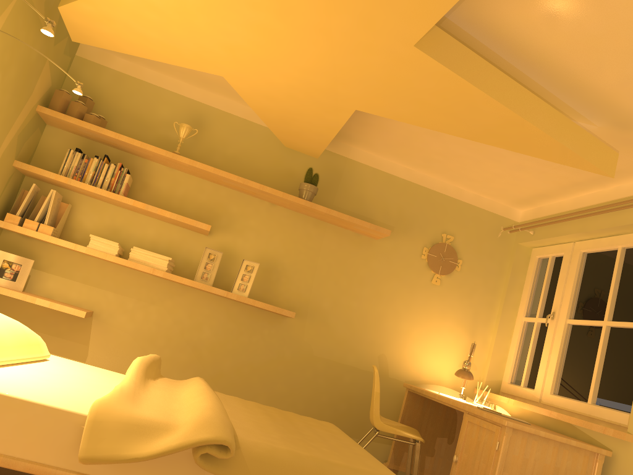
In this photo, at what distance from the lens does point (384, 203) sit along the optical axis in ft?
14.7

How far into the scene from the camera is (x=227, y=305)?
161 inches

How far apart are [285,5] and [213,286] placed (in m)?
2.28

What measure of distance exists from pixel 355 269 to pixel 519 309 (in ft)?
4.70

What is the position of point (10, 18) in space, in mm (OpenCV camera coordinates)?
(-1604, -1147, 2877)

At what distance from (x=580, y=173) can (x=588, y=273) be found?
749 millimetres

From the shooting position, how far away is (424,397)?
4193 millimetres

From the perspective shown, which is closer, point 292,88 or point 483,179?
point 292,88

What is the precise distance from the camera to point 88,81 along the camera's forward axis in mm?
4033

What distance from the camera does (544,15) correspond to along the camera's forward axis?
7.61 feet

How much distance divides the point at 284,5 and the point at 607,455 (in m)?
2.87

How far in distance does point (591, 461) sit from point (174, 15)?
10.6 ft

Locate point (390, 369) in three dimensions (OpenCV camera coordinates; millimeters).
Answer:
(583, 1042, 4326)

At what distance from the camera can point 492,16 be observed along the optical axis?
2425 mm

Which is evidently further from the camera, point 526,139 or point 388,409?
point 388,409

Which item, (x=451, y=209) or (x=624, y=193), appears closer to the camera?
(x=624, y=193)

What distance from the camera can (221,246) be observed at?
4.13 metres

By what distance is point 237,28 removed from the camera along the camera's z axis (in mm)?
2678

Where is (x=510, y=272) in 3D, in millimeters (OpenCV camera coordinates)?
(1636, 295, 4628)

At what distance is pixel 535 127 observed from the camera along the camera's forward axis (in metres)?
2.76

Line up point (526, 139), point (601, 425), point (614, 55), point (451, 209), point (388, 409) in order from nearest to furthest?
point (614, 55), point (526, 139), point (601, 425), point (388, 409), point (451, 209)

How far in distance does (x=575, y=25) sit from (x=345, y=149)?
2.29 m

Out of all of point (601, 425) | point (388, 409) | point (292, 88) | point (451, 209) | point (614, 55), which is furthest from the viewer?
point (451, 209)
